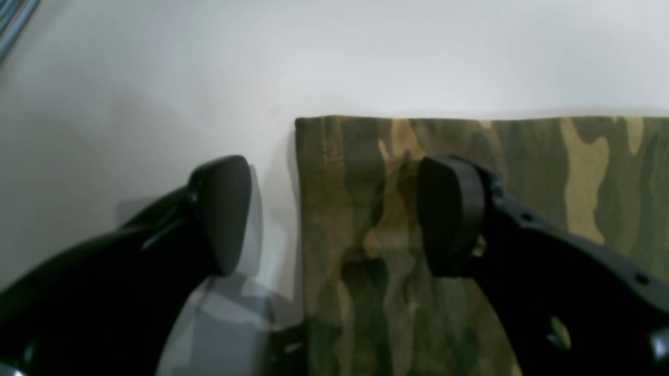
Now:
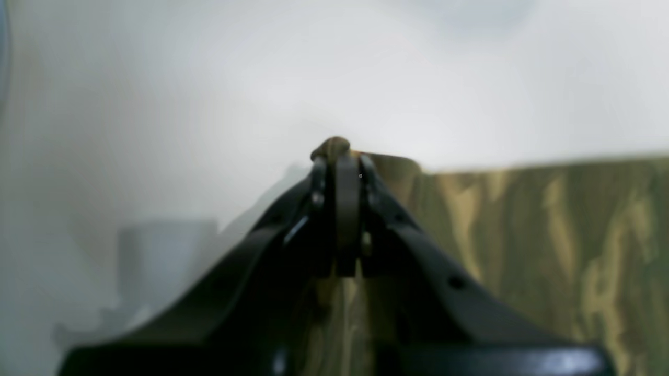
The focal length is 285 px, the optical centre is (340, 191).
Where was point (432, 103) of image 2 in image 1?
out of view
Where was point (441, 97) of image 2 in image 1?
out of view
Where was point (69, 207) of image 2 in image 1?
[102, 85]
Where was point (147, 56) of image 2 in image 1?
out of view
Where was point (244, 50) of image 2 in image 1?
out of view
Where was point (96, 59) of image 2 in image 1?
out of view
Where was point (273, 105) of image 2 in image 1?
out of view
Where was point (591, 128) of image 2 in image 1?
out of view
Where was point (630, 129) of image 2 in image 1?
out of view
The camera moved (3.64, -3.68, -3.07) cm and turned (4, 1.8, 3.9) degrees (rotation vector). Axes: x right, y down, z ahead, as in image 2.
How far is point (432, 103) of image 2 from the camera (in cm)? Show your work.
Match in image 1: out of view, so can't triangulate
Depth ≈ 15.2 cm
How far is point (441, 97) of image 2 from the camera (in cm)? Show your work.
Match in image 1: out of view, so can't triangulate
Depth ≈ 15.2 cm
